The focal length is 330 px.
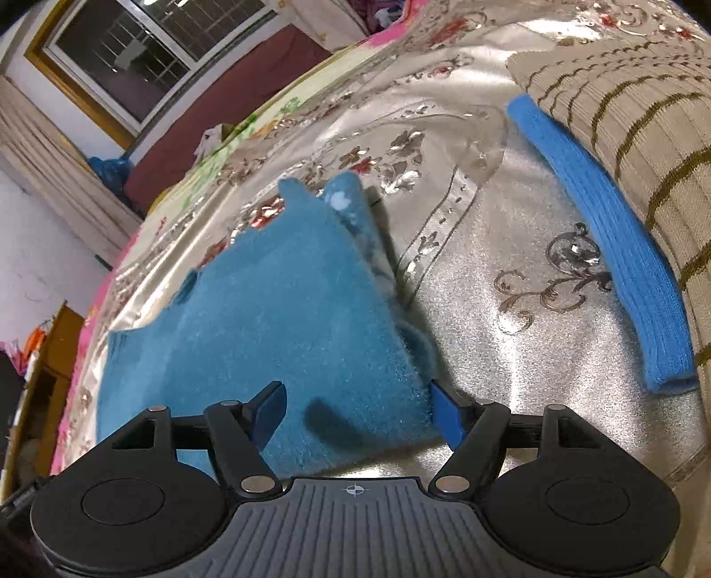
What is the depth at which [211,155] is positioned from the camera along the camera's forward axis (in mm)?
1038

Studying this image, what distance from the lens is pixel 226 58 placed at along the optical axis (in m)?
1.456

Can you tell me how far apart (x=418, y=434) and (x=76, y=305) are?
2.444 m

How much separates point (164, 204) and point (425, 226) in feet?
4.004

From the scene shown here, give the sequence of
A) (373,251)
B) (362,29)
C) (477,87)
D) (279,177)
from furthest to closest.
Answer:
(362,29), (279,177), (477,87), (373,251)

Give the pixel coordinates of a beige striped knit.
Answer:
[631,116]

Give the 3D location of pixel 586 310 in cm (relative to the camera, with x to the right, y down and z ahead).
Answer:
(10.9, 0.2, 13.1)

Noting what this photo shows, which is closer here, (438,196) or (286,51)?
(438,196)

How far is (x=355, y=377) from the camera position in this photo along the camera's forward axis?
0.513 ft

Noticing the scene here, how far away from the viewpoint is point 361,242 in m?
0.221

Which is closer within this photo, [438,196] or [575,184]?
[575,184]

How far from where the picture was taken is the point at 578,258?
0.151 meters

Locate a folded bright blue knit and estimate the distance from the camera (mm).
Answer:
(609, 249), 126 mm

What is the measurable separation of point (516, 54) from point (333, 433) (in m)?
0.298

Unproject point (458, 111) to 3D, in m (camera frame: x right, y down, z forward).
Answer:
(0.104, -0.203, 0.290)

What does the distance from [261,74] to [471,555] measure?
80.75 inches

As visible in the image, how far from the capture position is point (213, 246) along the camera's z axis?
47.4 centimetres

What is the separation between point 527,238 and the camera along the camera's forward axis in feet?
0.560

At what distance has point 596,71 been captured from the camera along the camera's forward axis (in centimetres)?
11.5
